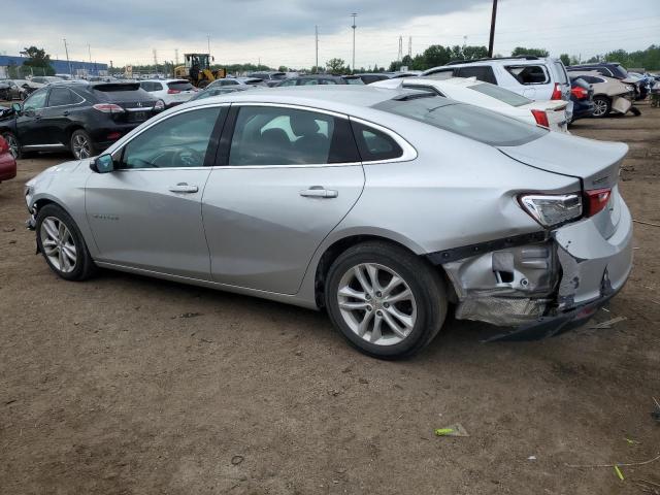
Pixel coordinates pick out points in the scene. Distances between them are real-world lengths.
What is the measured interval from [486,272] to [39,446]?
2.44 metres

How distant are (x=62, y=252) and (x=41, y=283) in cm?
37

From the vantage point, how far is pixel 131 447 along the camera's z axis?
2861 millimetres

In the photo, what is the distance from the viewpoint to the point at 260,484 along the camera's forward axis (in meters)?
2.58

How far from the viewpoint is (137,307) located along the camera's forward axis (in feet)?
14.9

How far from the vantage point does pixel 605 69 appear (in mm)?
23703

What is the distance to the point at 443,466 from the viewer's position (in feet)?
8.68

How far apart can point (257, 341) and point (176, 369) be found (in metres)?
0.58

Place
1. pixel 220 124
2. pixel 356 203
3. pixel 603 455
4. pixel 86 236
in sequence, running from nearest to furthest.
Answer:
pixel 603 455 < pixel 356 203 < pixel 220 124 < pixel 86 236

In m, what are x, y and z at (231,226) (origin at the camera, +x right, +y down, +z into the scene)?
(-0.66, -0.14, 3.88)

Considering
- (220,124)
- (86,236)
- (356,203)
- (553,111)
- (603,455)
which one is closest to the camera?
(603,455)

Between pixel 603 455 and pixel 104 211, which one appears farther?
pixel 104 211

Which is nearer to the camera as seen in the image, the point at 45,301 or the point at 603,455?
the point at 603,455

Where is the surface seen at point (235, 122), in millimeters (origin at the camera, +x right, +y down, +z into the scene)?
(-650, -864, 4012)

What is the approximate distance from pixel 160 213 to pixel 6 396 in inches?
60.7

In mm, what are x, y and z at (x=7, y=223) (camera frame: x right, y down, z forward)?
(-4116, -310, 7434)

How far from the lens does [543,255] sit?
9.86ft

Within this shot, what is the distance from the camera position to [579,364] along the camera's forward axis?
348 centimetres

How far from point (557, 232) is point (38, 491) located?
2.74m

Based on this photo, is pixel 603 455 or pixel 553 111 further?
pixel 553 111

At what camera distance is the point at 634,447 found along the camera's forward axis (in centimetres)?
273

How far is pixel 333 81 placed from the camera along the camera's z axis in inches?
711

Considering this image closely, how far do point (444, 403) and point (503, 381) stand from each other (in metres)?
0.44
